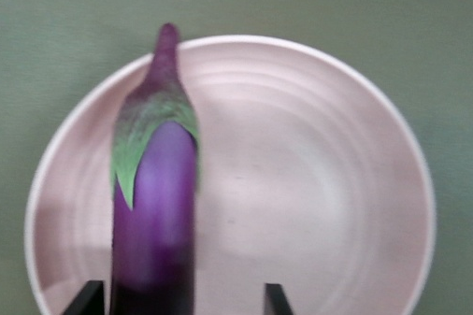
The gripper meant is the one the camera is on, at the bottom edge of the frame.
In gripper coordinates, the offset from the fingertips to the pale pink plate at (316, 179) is 67 millimeters to the right, 57 millimeters up and 30 millimeters forward.
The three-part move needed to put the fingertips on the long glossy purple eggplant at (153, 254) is 9 millimeters to the left, 36 millimeters up and 29 millimeters back.
